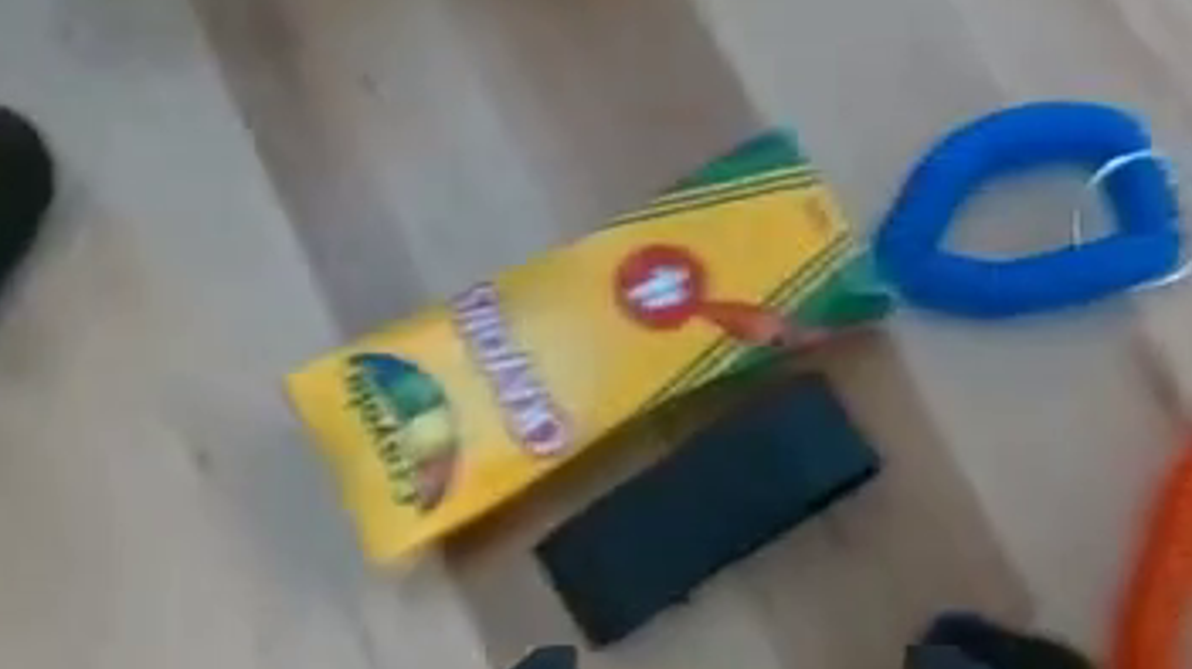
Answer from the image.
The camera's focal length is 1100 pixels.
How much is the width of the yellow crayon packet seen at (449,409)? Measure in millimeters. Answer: 31 mm
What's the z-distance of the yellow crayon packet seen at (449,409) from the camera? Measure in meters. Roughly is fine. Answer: 0.17 m
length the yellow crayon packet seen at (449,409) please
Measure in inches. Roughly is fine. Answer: 4 in
